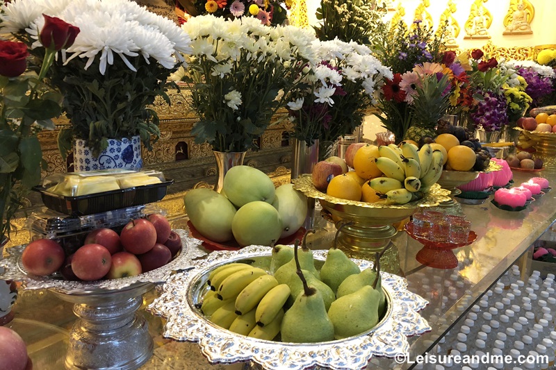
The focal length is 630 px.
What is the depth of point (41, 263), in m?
0.970
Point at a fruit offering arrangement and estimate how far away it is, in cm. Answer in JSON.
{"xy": [296, 297], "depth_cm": 95.4}
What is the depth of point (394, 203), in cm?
139.0
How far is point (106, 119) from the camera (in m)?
1.199
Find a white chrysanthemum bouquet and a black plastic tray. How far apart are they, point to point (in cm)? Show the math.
White chrysanthemum bouquet: pixel (242, 76), depth ~ 148.6 cm
Black plastic tray: pixel (103, 199), depth ~ 104.5 cm
Difference in the image plane ~ 34.7 cm
Depth difference = 148.6 - 104.5 = 44.1 cm
Total distance = sqrt(difference in the image plane**2 + depth difference**2) = sqrt(34.7**2 + 44.1**2) = 56.1 cm
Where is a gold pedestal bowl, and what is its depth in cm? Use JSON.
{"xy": [369, 221], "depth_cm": 141.4}
